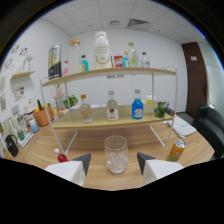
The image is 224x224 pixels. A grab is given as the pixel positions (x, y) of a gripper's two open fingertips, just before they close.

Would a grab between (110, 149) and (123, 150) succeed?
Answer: No

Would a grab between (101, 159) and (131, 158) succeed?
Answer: No

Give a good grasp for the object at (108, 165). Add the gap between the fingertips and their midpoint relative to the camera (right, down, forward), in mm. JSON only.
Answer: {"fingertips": [[101, 150], [131, 148]], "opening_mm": 86, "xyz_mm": [12, 108, 235]}

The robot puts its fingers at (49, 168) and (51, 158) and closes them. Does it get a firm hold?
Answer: No

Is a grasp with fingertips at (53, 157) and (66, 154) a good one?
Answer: Yes

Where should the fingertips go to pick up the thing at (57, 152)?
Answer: [[55, 158], [64, 153]]

